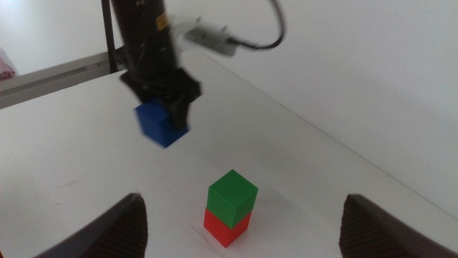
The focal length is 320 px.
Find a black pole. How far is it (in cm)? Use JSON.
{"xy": [111, 61], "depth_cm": 83.3}
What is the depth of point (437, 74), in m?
0.522
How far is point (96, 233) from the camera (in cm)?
8.5
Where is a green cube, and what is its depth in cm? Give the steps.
Location: (232, 193)
Endpoints: (215, 216), (246, 180)
Size in pixels = sqrt((246 - 215)^2 + (216 - 180)^2) = 48 px
True size ≈ 6.9 cm
Depth = focal length * true size / size in pixels = 320 * 6.9 / 48 = 46.0 cm
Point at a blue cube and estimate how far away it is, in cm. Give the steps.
Location: (158, 129)
Endpoints: (137, 106), (176, 140)
Size in pixels = sqrt((176 - 137)^2 + (140 - 106)^2) = 52 px
True size ≈ 6.5 cm
Depth = focal length * true size / size in pixels = 320 * 6.5 / 52 = 40.0 cm
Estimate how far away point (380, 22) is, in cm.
55.3
